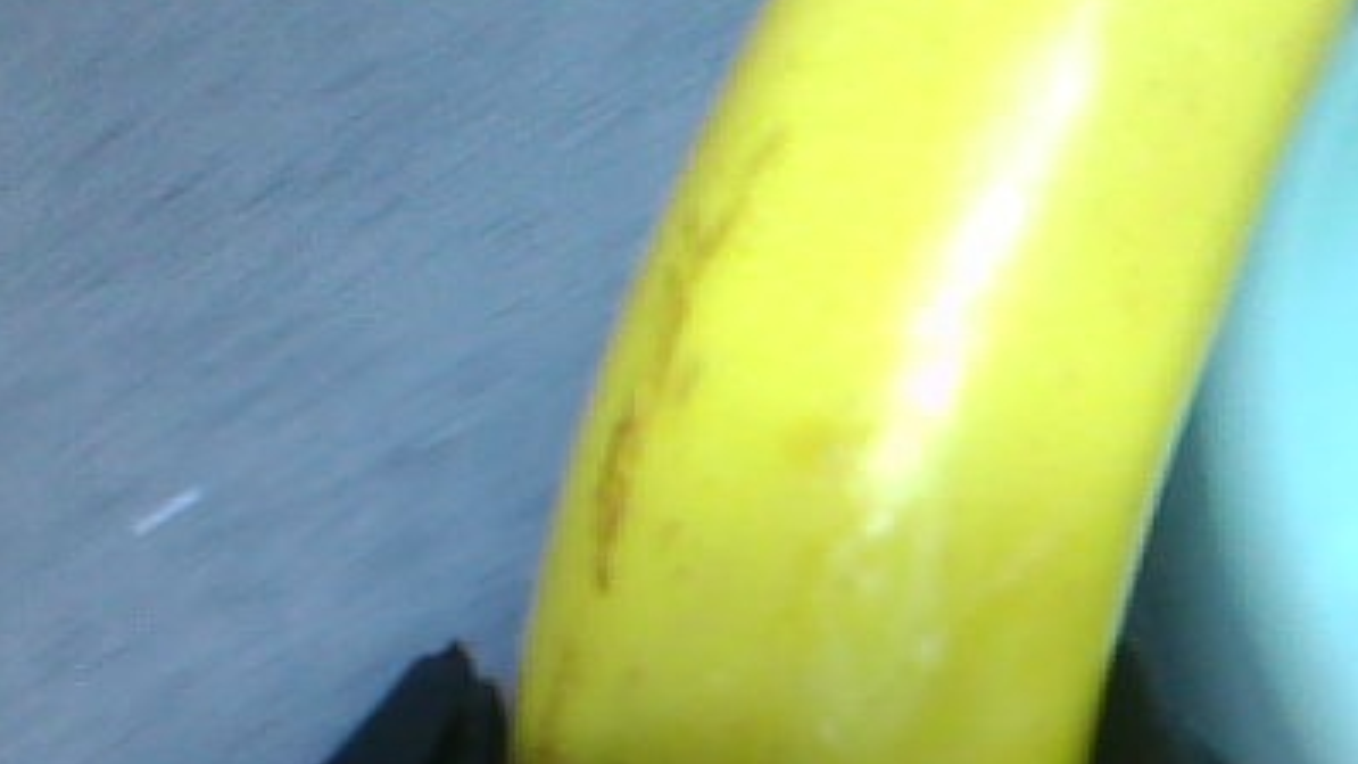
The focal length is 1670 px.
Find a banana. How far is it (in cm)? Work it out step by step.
Position in the image: (899, 376)
Opposite edges: (594, 400), (1139, 542)
Apparent size = √((1139 - 594)² + (542 - 400)²) = 563 px
True size ≈ 3.6 cm
Depth = focal length · true size / apparent size = 1670 · 3.6 / 563 = 10.7 cm
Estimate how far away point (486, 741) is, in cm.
11.0
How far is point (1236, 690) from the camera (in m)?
0.203
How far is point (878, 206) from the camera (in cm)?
10.1
